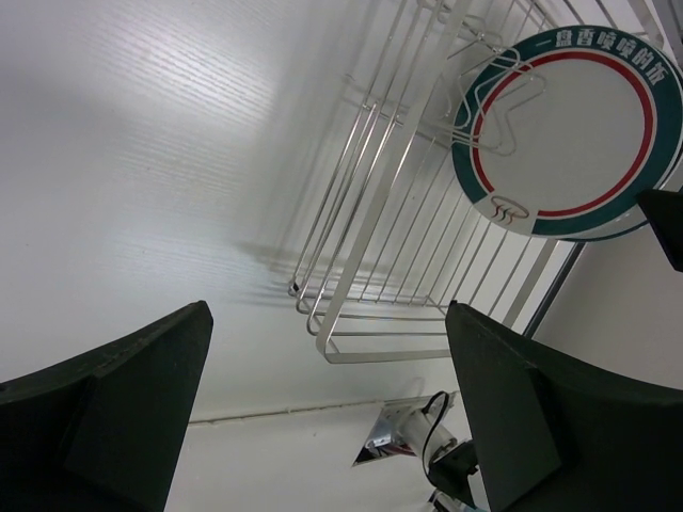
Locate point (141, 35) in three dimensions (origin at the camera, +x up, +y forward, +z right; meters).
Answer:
(0.144, 0.269, -0.133)

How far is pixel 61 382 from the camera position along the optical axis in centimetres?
7.6

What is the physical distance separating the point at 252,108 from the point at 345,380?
1.247 ft

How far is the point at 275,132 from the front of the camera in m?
0.355

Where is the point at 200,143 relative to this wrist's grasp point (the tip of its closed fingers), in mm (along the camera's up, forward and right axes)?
(106, 173, -106)

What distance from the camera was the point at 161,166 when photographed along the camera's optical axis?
31.4 cm

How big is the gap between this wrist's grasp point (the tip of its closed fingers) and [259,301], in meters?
0.288

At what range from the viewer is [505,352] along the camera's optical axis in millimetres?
94

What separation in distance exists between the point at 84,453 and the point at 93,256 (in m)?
0.276

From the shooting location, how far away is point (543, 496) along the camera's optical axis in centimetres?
7.9

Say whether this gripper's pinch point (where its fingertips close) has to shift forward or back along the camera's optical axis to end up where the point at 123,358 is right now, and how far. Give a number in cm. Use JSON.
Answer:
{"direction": "back", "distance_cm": 5.8}

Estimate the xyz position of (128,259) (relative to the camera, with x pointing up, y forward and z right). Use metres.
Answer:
(-0.002, 0.327, -0.171)

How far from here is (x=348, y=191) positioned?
0.429 metres

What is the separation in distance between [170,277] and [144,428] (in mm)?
277

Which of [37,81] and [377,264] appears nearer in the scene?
[37,81]

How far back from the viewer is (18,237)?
27.8 cm

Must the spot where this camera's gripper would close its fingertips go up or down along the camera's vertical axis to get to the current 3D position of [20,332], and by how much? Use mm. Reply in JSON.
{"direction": "down", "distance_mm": 37}

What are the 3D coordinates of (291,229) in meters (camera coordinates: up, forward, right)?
(0.026, 0.409, -0.052)

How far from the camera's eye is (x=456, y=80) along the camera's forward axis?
1.451ft

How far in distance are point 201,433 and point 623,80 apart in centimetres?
54.5

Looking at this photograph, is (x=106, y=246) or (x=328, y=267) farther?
(x=328, y=267)

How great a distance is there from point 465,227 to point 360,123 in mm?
249

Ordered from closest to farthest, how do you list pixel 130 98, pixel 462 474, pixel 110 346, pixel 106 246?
pixel 110 346
pixel 130 98
pixel 106 246
pixel 462 474

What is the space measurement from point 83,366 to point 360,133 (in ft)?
1.166

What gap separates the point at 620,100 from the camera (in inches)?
14.64

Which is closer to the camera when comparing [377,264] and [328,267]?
[328,267]

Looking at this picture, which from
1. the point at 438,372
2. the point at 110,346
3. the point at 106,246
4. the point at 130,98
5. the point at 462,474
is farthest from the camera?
the point at 438,372
